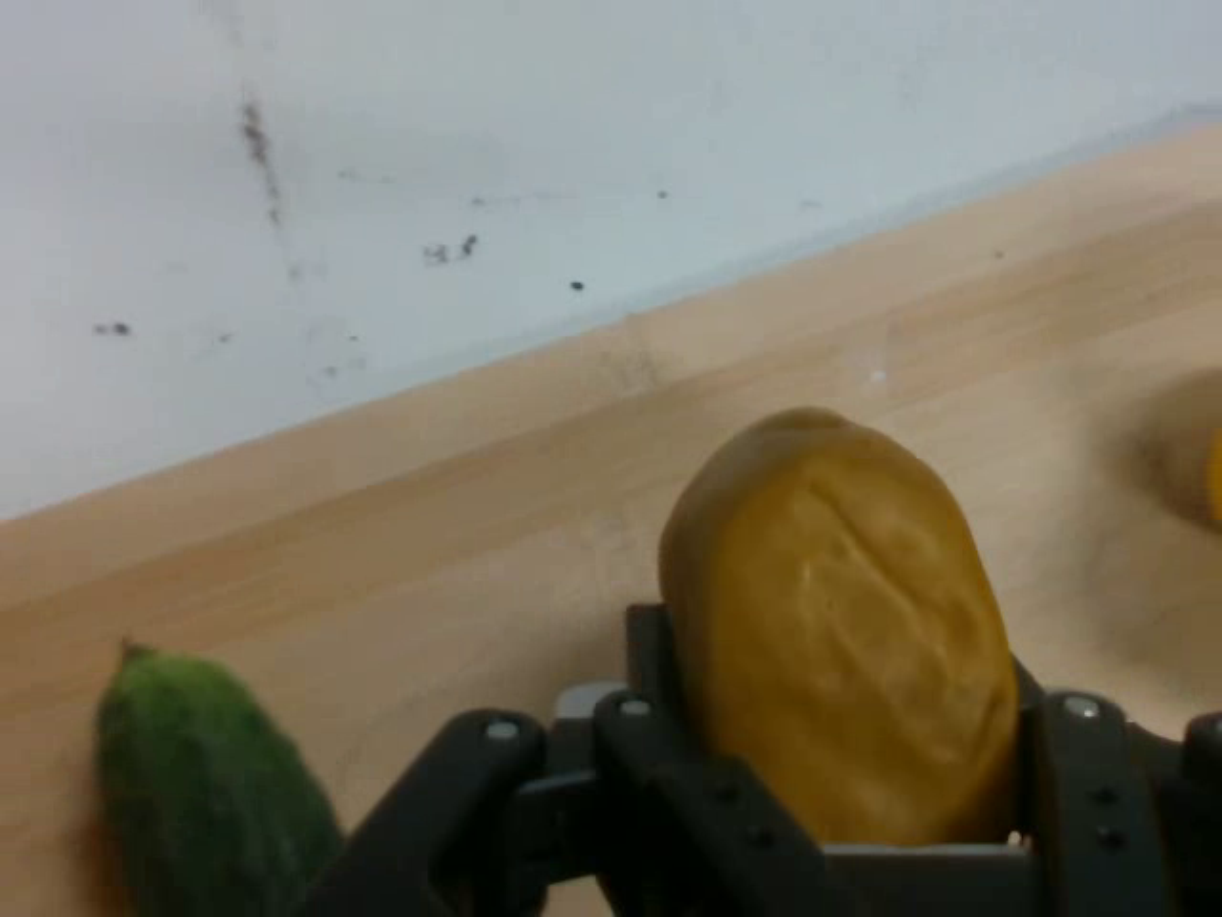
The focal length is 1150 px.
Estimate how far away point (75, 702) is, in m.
0.26
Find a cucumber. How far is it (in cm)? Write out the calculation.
Pixel: (218, 812)
Opposite edges: (100, 781), (314, 781)
Size in pixels = 314 − 100 = 214 px
True size ≈ 4.1 cm
Distance from the camera = focal length × true size / size in pixels = 1150 × 4.1 / 214 = 22.0 cm
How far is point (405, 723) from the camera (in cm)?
26.3
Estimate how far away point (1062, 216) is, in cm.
31.2
